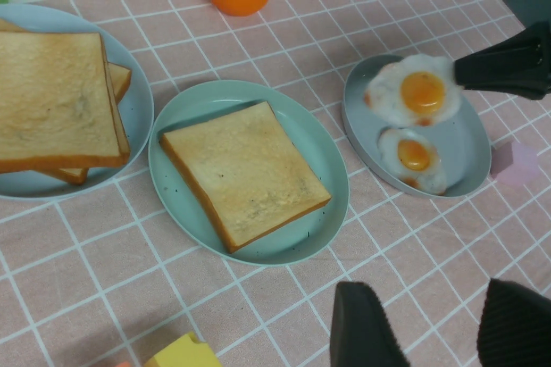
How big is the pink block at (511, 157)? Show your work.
Physical size ≈ 5.0 cm
Endpoints: (508, 142), (518, 185)
Size in the image = sqrt((518 - 508)^2 + (185 - 142)^2) = 44 px
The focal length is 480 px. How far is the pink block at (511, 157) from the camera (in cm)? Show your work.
Depth = focal length * physical size / size in the image = 480 * 5.0 / 44 = 54.5 cm
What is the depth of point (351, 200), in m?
0.468
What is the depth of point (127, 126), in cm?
41.2
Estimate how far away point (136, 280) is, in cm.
35.9
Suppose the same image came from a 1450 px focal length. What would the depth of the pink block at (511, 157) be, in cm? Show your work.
Depth = focal length * physical size / size in the image = 1450 * 5.0 / 44 = 164.8 cm
